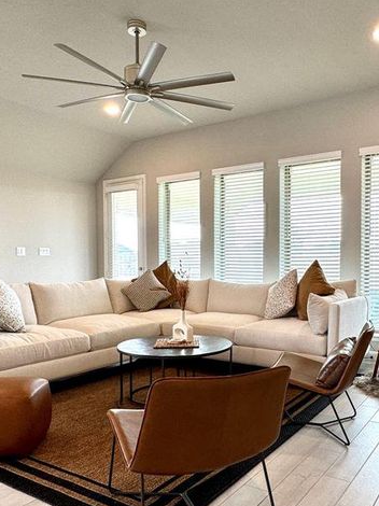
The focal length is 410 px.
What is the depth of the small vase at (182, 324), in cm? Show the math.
Edges: (182, 310), (182, 342)
Physical size ≈ 26.4 cm
Size in the image = 342 − 310 = 32 px
Depth = focal length × physical size / size in the image = 410 × 26.4 / 32 = 338.2 cm
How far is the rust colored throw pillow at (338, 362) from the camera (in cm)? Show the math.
Edges: (347, 337), (324, 388)
Physical size ≈ 35.0 cm
Size in the image = √((347 − 324)² + (388 − 337)²) = 56 px
Depth = focal length × physical size / size in the image = 410 × 35.0 / 56 = 256.2 cm
